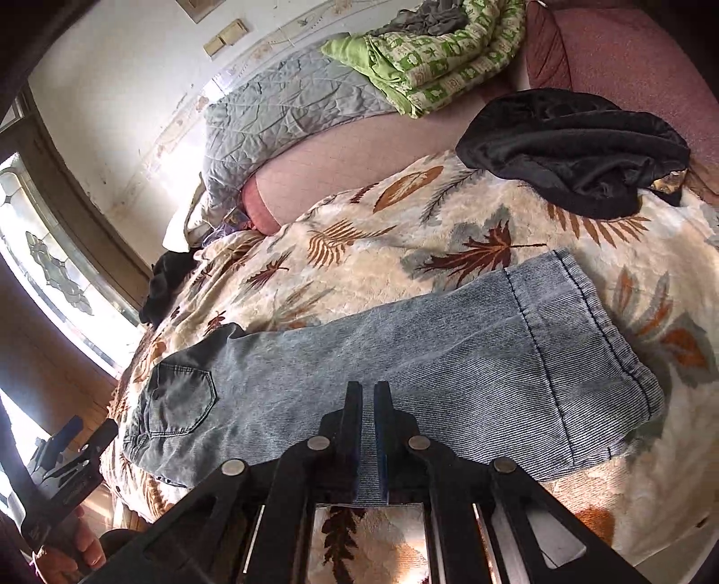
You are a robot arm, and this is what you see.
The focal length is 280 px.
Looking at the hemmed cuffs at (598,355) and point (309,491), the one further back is the hemmed cuffs at (598,355).
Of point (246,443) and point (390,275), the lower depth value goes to point (246,443).
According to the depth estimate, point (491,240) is 0.27 m from the camera.
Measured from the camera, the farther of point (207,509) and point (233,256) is point (233,256).
